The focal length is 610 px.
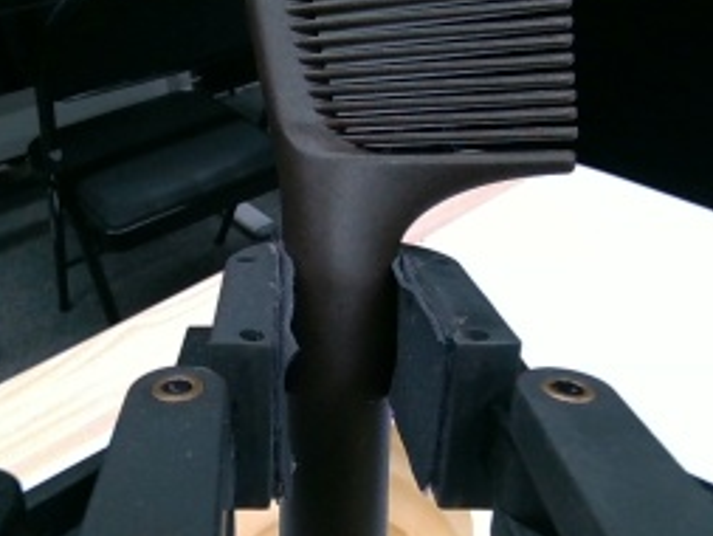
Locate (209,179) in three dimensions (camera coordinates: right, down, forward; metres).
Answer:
(-0.245, -0.147, 1.001)

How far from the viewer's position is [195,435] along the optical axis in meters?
0.062

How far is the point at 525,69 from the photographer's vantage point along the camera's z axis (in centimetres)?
10.0

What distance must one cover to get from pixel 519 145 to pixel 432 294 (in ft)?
0.095

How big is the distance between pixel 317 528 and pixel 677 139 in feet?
3.730

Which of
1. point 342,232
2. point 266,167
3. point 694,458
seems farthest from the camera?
point 266,167

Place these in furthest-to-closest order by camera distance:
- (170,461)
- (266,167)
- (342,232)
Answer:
(266,167) → (342,232) → (170,461)

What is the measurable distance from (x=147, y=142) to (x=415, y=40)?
1.072m

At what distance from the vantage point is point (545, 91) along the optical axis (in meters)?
0.099

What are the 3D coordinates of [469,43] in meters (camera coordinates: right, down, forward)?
(0.017, -0.035, 0.100)

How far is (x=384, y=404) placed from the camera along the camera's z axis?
0.105 meters

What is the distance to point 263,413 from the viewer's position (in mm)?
77

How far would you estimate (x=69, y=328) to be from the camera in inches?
50.53

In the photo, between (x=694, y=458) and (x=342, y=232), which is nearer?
(x=342, y=232)

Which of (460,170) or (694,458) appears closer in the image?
(460,170)

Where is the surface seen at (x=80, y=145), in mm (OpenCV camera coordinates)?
(-496, -220, 1058)

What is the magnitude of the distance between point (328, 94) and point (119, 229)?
34.36 inches

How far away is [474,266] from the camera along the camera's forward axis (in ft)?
1.433

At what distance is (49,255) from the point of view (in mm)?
1502

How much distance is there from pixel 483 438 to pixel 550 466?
0.018m

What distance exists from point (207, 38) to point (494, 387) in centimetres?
92.2

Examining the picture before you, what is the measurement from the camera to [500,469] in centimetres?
7.9

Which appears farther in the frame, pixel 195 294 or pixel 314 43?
pixel 195 294
